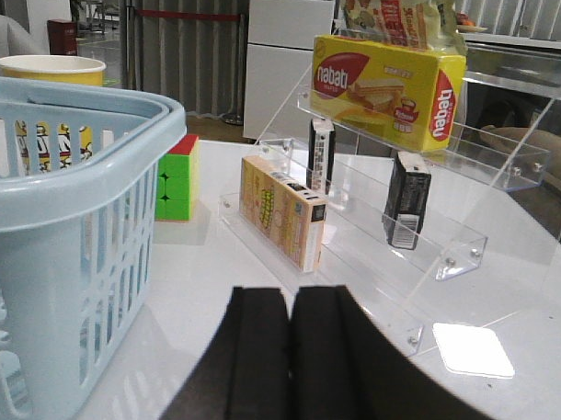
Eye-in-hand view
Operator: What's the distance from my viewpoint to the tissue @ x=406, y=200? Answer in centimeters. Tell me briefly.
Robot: From the lens, the tissue @ x=406, y=200 is about 38.4 centimeters away.
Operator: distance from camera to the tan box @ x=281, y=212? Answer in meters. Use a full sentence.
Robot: The camera sees the tan box @ x=281, y=212 at a depth of 0.496 meters.
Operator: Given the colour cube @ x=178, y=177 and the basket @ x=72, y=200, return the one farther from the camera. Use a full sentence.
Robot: Comparing the colour cube @ x=178, y=177 with the basket @ x=72, y=200, the object at greater depth is the colour cube.
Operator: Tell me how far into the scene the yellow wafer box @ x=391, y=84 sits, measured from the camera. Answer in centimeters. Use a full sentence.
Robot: The camera sees the yellow wafer box @ x=391, y=84 at a depth of 45.0 centimeters.
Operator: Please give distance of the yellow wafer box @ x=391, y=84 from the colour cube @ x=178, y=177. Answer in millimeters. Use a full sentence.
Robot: The distance of the yellow wafer box @ x=391, y=84 from the colour cube @ x=178, y=177 is about 270 millimeters.
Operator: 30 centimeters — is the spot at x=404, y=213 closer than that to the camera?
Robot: No
